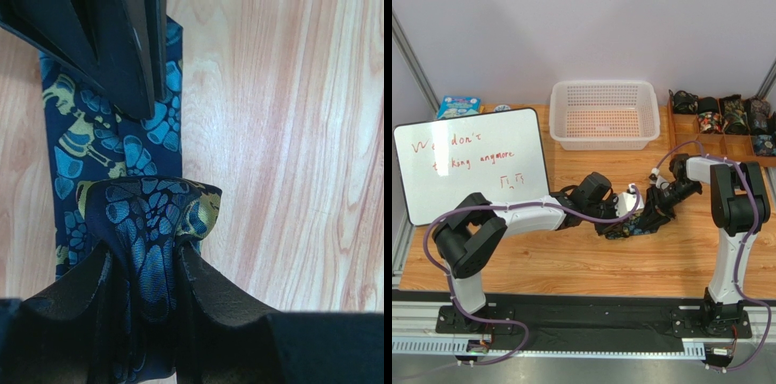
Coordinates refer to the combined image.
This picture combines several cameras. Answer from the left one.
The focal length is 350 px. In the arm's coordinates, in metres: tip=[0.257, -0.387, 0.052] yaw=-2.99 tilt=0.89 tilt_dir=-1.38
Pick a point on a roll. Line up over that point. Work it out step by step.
Roll: pixel (152, 209)
Going straight down, the gripper lands at: (147, 239)
Offset right in the image ≈ 0.004 m
Offset up in the image ≈ 0.014 m
Image right, in the arm's axes = (cos(yaw), sin(yaw)) = (cos(-2.99), sin(-2.99)) = (-0.989, -0.151)
Image up, in the arm's axes = (-sin(yaw), cos(yaw)) = (0.151, -0.989)
Move = offset right × image right + offset up × image up = 0.004 × (-0.989, -0.151) + 0.014 × (0.151, -0.989) = (-0.002, -0.014) m
New position = tip + move = (0.257, -0.387) + (-0.002, -0.014) = (0.255, -0.401) m
Length of the move = √((-0.002)² + (-0.014)²) = 0.014 m
Lined up to begin with (within 0.02 m)? 0.014 < 0.02, so yes
